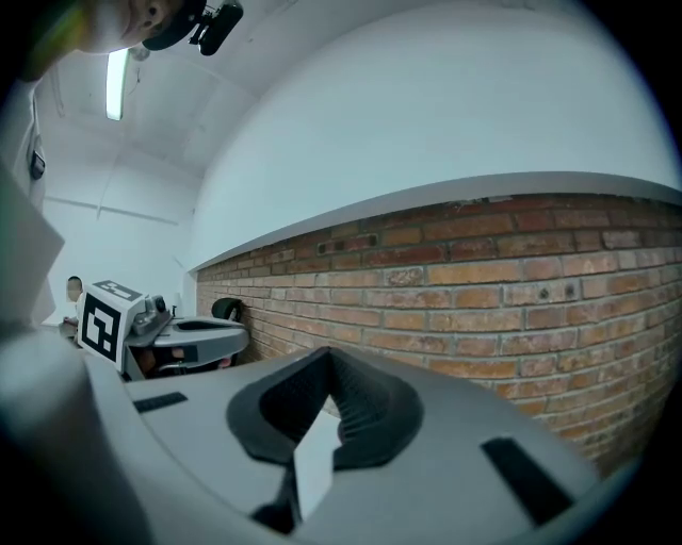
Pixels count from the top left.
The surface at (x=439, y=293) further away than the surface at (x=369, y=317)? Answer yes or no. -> no
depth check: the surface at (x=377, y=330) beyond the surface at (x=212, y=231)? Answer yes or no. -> no
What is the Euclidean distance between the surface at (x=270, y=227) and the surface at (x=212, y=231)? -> 0.837 m
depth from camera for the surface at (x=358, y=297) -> 0.478 m
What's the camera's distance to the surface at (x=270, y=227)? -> 0.530 m
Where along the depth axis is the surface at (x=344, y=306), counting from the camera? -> 0.502 m
